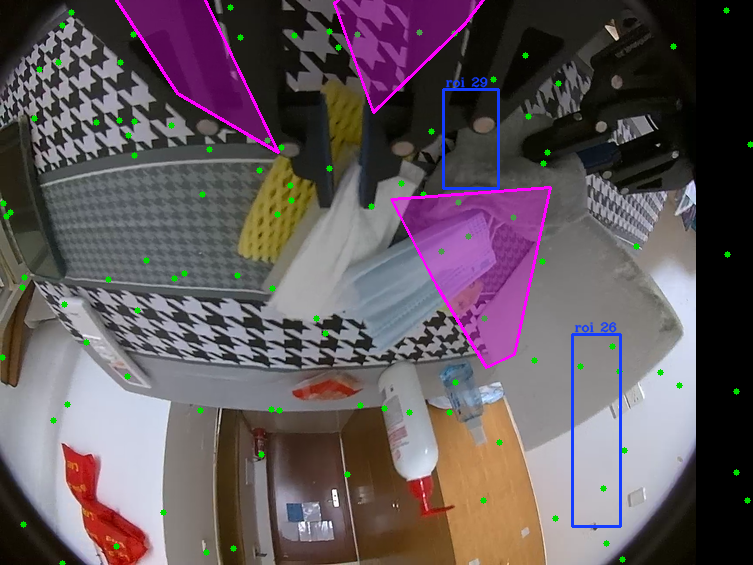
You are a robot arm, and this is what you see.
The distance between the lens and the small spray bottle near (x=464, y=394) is 12.4 inches.
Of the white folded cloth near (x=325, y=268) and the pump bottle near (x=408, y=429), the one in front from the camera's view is the white folded cloth.
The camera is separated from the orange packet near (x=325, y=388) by 11.3 inches.
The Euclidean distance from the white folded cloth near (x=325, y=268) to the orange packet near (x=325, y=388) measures 7.9 inches.
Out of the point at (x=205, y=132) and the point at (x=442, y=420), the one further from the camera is the point at (x=442, y=420).
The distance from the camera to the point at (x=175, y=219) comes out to 5.8 inches.
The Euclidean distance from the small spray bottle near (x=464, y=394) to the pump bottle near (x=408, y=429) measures 4.7 inches.
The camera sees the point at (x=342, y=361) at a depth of 11.4 inches.
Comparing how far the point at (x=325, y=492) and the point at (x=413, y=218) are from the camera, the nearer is the point at (x=413, y=218).
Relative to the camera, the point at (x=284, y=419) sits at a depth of 104.3 inches.
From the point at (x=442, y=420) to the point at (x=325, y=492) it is 101.1 inches.
